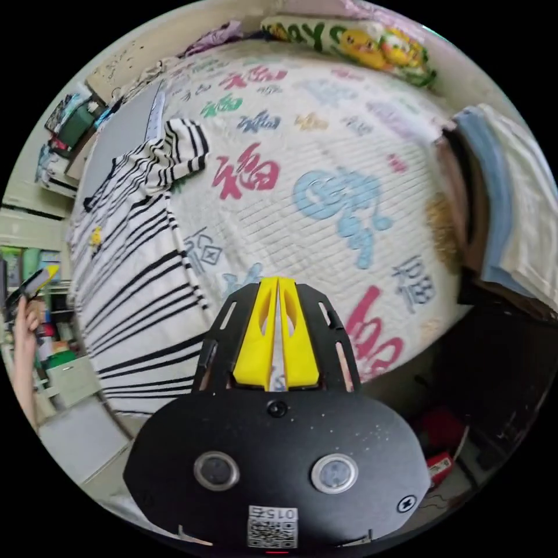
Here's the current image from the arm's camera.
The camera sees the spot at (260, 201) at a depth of 259 mm.
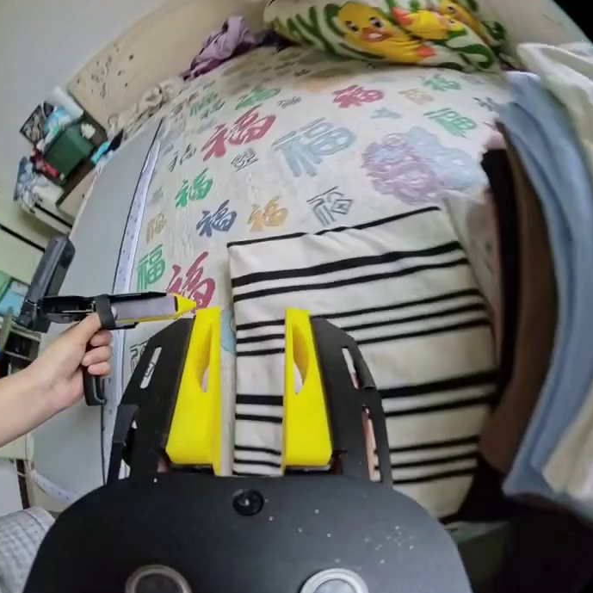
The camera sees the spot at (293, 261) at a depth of 368 mm.
